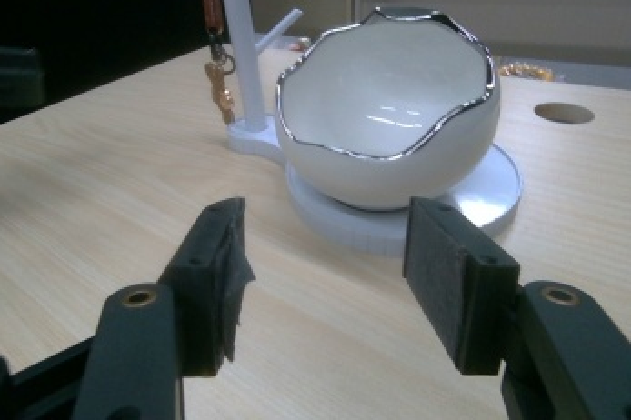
The span of the bowl from edge to edge is 13 cm.
The camera sees the bowl at a depth of 28 cm.
